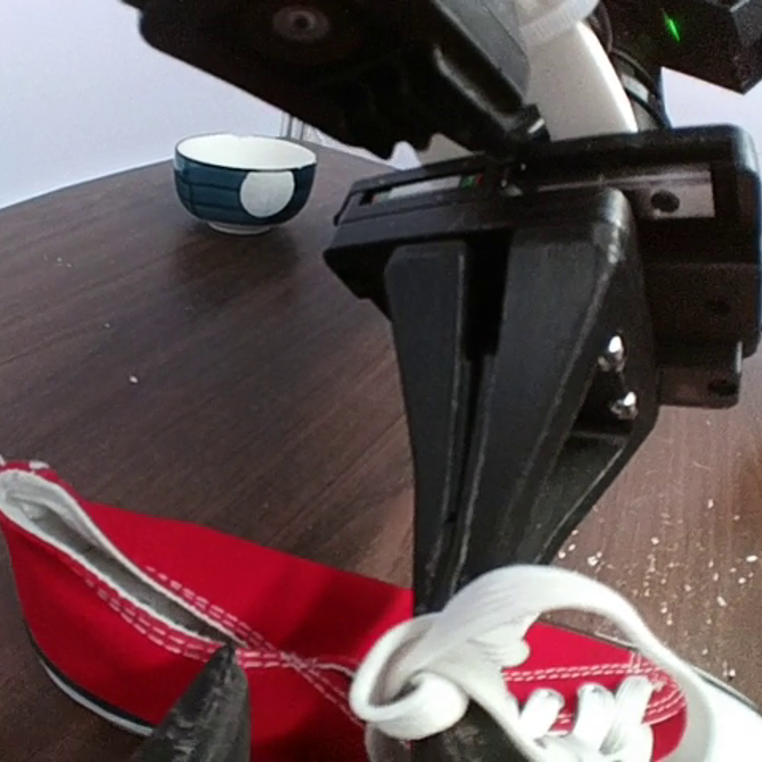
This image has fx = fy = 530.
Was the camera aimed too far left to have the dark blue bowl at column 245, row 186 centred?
No.
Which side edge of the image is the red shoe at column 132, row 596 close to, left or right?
Left.
